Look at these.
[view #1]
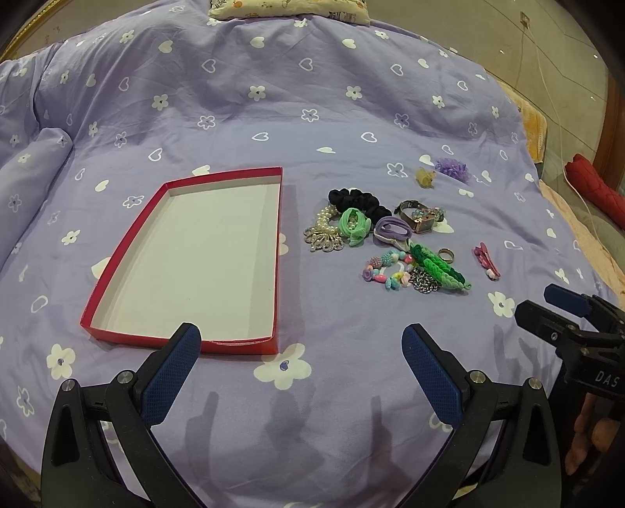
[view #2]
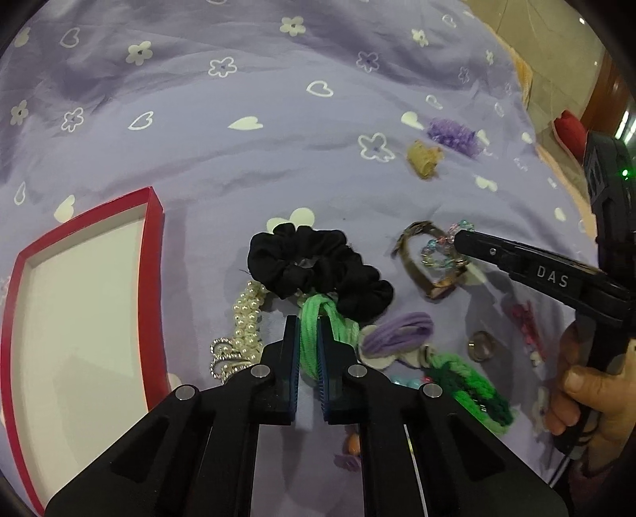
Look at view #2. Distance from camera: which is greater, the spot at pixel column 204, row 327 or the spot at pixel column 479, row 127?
the spot at pixel column 479, row 127

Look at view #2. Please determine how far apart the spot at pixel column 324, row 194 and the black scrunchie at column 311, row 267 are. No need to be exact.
roughly 8 centimetres

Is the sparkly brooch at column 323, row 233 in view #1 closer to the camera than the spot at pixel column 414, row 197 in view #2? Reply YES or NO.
NO

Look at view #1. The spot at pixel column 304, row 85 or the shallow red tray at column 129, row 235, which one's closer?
the shallow red tray at column 129, row 235

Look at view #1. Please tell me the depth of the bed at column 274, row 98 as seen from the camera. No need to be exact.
roughly 49 centimetres

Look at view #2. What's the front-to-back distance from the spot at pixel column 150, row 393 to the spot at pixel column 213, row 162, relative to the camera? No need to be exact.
roughly 11 centimetres

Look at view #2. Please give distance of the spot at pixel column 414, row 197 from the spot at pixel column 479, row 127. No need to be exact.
roughly 40 centimetres

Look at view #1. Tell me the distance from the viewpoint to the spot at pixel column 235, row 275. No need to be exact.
roughly 25 centimetres

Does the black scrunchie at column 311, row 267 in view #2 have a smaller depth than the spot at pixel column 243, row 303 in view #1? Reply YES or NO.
YES

